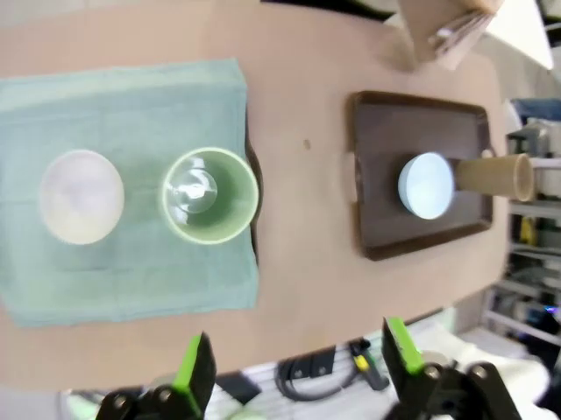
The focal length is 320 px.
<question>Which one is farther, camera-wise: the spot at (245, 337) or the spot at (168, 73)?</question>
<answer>the spot at (245, 337)</answer>
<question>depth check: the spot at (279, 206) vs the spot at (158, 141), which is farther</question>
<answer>the spot at (279, 206)</answer>
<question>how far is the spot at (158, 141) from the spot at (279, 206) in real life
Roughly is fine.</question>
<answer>21 cm</answer>
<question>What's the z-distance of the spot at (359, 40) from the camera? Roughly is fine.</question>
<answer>51 cm</answer>
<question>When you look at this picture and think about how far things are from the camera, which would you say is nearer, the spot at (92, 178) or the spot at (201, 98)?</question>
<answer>the spot at (92, 178)</answer>
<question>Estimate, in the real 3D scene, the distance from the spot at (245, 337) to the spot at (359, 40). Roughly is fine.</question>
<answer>57 cm</answer>
